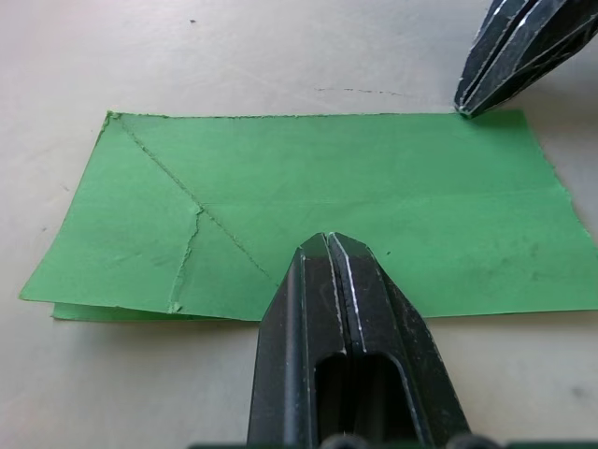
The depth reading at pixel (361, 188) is 4.5 inches.
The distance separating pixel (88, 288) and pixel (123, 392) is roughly 1.0 inches.
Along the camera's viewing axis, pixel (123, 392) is 3.3 inches out.
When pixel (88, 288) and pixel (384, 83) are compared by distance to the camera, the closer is pixel (88, 288).
